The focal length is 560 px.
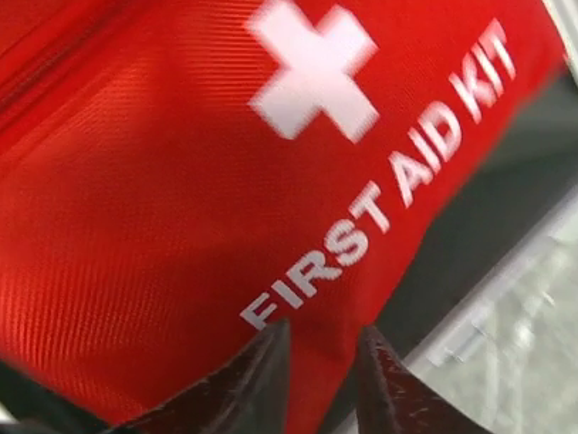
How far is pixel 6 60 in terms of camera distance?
0.123 metres

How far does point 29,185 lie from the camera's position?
0.397 feet

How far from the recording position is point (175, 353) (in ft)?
0.427

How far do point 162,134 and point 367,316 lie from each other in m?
0.070

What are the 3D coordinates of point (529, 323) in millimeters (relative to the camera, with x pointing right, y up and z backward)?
(154, -68, -338)

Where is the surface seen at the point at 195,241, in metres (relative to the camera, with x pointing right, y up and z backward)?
(-0.021, -0.006, -0.132)

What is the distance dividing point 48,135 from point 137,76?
0.074 ft

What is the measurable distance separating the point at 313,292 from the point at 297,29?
6.5cm

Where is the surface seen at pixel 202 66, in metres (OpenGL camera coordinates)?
(-0.019, 0.034, -0.133)

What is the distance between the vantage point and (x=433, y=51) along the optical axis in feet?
0.504

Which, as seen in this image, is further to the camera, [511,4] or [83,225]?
[511,4]

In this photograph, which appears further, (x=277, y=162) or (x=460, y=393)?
(x=460, y=393)

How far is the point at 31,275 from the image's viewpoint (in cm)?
12.1

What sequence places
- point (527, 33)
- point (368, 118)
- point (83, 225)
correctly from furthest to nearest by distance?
point (527, 33)
point (368, 118)
point (83, 225)

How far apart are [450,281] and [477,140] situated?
54 mm

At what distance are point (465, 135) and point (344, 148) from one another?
0.131 ft

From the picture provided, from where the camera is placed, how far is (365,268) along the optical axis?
147 millimetres

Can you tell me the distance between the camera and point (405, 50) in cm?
15.0

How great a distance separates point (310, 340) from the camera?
142 mm

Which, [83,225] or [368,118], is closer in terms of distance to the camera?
[83,225]

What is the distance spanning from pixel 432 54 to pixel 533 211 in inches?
3.45

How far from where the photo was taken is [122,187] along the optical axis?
12.7cm

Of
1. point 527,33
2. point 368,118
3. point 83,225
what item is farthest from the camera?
point 527,33
